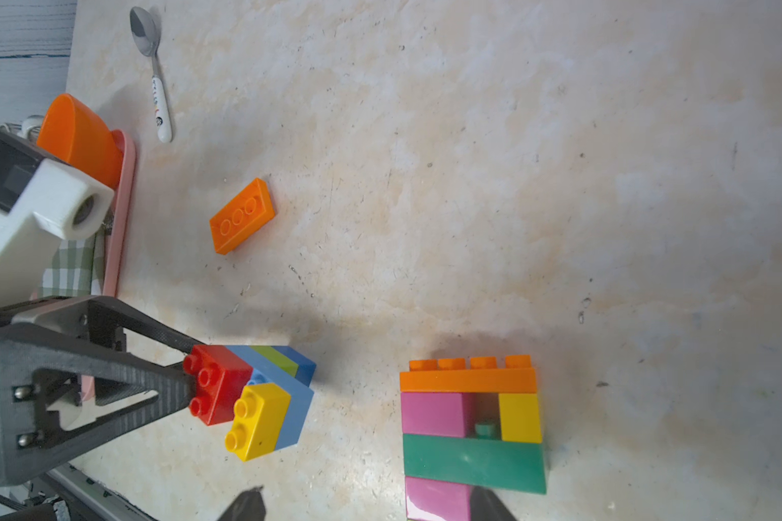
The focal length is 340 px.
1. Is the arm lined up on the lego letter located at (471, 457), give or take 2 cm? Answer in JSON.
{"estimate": false}
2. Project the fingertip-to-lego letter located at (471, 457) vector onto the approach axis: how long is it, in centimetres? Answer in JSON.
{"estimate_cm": 4.4}
